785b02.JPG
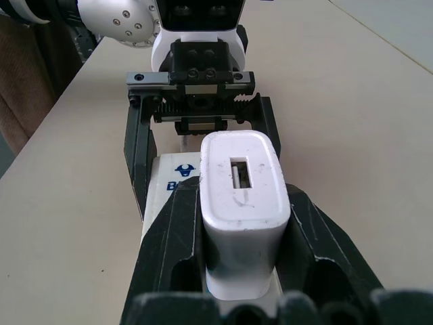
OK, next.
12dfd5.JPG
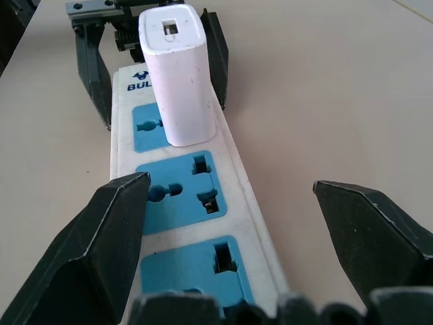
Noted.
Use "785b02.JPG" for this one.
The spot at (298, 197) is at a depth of 7.9 cm.
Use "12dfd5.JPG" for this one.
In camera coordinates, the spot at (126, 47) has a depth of 19.9 cm.
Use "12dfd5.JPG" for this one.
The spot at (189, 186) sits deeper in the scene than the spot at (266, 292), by 2.9 cm.
